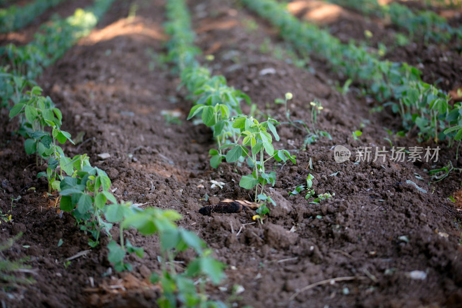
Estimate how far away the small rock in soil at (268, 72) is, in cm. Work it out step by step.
Edge pixels: (259, 72), (275, 70)
Real size: about 23.8 cm
Apparent size = sqrt((275 - 259)^2 + (72 - 70)^2) = 16 px
Focal length: about 340 px
Depth = focal length * real size / apparent size = 340 * 23.8 / 16 = 505.8 cm
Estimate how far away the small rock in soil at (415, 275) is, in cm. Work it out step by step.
Edge pixels: (406, 274), (426, 275)
Real size: about 10.4 cm
Apparent size = sqrt((426 - 406)^2 + (275 - 274)^2) = 20 px
Depth = focal length * real size / apparent size = 340 * 10.4 / 20 = 176.8 cm
